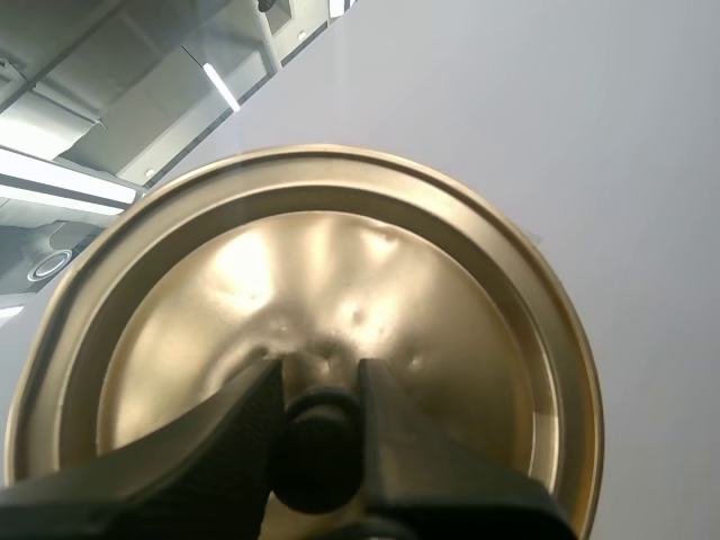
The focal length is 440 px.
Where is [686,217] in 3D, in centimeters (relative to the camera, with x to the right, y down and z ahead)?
(26.6, -4.3, 36.2)

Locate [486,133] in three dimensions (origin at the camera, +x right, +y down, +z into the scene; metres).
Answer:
(0.103, -0.118, 0.380)

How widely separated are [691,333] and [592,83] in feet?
0.761

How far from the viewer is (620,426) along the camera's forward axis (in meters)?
0.371

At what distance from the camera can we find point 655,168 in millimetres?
363

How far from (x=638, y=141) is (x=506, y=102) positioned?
0.115m

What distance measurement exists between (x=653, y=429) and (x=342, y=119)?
1.264ft

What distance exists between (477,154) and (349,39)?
162 mm

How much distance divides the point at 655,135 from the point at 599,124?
0.047 meters

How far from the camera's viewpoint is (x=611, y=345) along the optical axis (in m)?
0.366

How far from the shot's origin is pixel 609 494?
37.0cm

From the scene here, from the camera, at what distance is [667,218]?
0.361 m

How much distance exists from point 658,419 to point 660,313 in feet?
0.301

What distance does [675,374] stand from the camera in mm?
370

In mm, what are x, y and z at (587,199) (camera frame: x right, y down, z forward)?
(184, -58, 364)

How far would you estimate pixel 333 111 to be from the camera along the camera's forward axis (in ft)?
1.319

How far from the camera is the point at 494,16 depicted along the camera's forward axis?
1.337 ft

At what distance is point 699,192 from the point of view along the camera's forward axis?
0.362 metres
